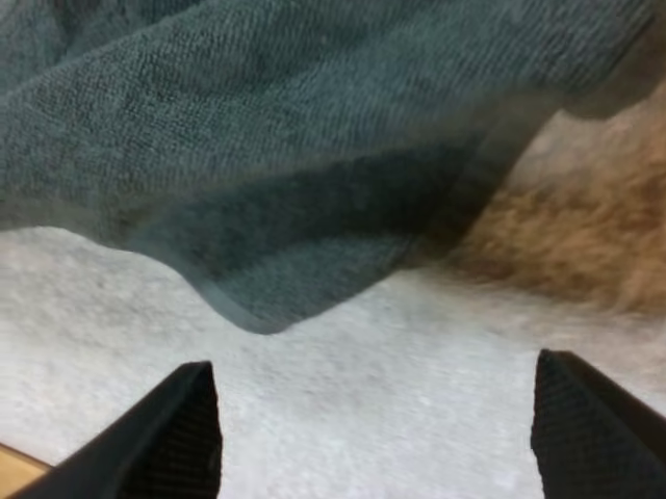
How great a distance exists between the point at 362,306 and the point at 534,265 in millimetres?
66

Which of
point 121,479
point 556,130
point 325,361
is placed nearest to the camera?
point 121,479

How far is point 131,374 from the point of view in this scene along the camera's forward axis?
28.9cm

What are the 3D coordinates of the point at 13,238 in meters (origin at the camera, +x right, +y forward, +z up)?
(-0.153, 0.299, 0.010)

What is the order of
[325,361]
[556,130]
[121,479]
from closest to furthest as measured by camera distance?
[121,479], [556,130], [325,361]

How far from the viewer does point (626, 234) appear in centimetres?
21.0

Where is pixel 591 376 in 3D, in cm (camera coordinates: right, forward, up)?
(3.0, 7.6, -1.4)

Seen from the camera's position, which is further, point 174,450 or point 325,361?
point 325,361

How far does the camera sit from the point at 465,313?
0.232 m

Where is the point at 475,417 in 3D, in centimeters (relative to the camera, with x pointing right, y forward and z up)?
(5.0, 23.7, -5.9)

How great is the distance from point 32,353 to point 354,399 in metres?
0.163

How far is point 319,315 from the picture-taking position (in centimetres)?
25.1

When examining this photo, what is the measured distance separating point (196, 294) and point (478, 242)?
121mm

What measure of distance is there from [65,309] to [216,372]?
0.082 metres

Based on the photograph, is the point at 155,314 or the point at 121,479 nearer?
the point at 121,479

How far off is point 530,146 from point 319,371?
0.388 feet

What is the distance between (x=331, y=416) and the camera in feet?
0.844

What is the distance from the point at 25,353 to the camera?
309mm

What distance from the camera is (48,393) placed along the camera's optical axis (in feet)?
1.010

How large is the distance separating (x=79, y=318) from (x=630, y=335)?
0.759 ft

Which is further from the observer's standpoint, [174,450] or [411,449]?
[411,449]

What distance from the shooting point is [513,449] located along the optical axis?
0.233 m

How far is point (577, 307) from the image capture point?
0.218 metres
